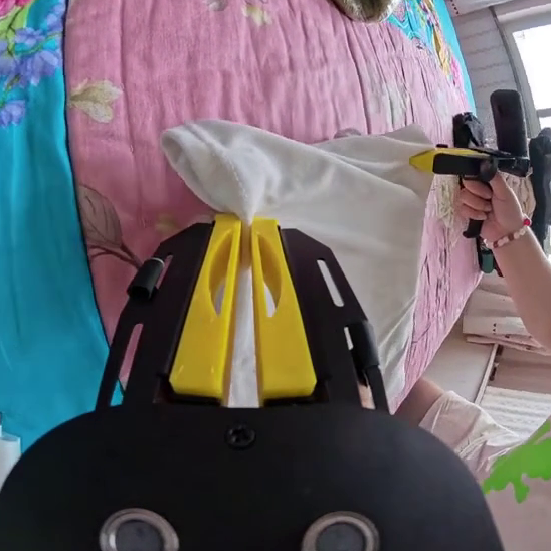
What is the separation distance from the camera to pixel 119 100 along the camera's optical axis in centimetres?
17.3

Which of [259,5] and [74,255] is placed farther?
[259,5]

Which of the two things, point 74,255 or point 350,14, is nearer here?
point 74,255

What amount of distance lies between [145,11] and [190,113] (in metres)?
0.11

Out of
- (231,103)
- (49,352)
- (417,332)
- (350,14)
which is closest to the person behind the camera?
(49,352)

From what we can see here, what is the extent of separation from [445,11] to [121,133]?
2.08 meters

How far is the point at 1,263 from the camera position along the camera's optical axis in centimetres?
14.3

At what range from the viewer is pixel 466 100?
114.8 centimetres

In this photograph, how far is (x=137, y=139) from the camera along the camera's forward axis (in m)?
0.19

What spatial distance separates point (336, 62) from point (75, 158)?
39.2 cm

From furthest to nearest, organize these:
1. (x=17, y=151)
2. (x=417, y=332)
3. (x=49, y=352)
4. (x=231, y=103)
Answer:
(x=417, y=332) → (x=231, y=103) → (x=49, y=352) → (x=17, y=151)

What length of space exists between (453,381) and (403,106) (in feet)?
6.81

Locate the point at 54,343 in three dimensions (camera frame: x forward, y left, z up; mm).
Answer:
(177, 166, -61)

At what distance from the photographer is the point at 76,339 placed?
0.19m

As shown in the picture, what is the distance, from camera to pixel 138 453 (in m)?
0.05

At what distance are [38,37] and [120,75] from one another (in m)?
0.08

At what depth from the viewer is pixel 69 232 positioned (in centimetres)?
17.2

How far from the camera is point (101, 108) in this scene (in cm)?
16.6

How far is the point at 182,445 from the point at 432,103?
3.251 ft

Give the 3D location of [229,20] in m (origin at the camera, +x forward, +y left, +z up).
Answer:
(0.220, 0.046, 0.271)

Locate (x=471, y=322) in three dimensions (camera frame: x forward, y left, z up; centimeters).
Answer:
(224.8, -175.4, -49.7)

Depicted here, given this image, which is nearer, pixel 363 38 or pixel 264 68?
pixel 264 68

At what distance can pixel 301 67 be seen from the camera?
29.7 centimetres
